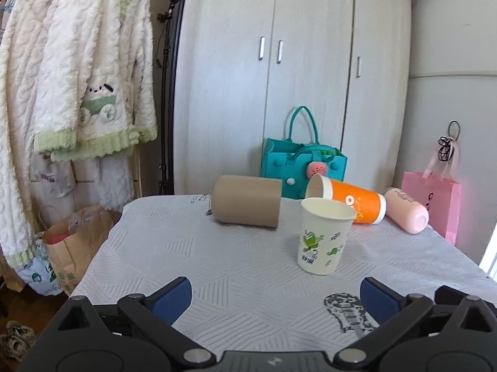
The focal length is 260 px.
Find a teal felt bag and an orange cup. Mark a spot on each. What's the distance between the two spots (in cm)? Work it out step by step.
Teal felt bag: at (286, 160), depth ≈ 85.7 cm
Orange cup: at (368, 204), depth ≈ 44.3 cm
Offset across the image ≈ 21.0 cm
Depth offset = 85.7 − 44.3 = 41.4 cm
Total distance = √(offset across the image² + depth offset²) = √(21.0² + 41.4²) = 46.4 cm
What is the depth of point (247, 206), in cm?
38.8
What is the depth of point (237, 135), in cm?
97.4
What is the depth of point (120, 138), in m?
0.603
